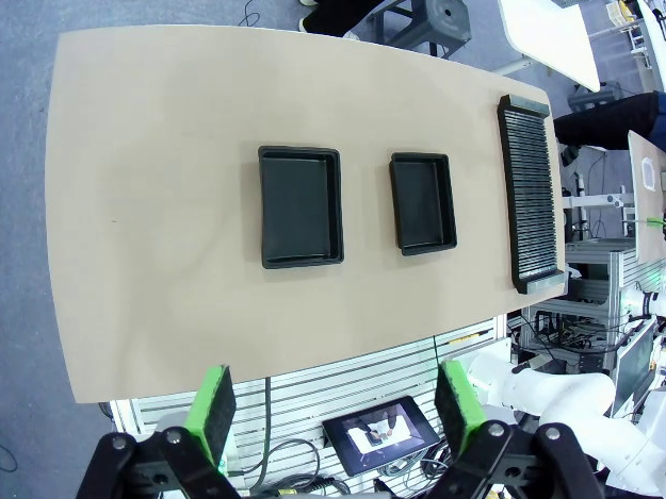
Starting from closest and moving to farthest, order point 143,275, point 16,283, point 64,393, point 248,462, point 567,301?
point 143,275 → point 248,462 → point 16,283 → point 64,393 → point 567,301

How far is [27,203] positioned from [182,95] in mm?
1054

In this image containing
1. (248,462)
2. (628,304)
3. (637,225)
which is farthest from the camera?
(628,304)

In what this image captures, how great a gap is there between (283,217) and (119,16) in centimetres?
131.7

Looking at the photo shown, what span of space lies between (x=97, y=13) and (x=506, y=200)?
64.57 inches

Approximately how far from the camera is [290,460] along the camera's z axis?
2.567 feet

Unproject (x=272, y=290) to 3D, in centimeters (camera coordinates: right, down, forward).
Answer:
(-9.8, 6.7, 61.3)

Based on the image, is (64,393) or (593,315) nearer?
(64,393)

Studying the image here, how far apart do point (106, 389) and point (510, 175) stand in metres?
0.93

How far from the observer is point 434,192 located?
75.3 cm

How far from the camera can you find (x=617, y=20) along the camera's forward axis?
2990 millimetres

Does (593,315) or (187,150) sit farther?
(593,315)

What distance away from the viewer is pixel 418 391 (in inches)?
36.40

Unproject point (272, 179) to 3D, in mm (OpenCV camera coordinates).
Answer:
(-98, -113, 606)

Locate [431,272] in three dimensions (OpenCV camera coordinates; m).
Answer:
(0.197, 0.047, 0.753)

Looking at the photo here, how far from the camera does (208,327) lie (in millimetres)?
568

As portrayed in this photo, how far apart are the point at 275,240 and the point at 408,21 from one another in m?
1.71

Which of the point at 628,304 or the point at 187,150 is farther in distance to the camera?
the point at 628,304

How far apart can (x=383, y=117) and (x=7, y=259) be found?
1.39 m

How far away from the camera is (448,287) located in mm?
775

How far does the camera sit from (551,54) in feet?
3.19

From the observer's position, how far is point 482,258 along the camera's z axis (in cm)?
81.8

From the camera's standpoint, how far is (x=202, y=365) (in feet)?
1.85
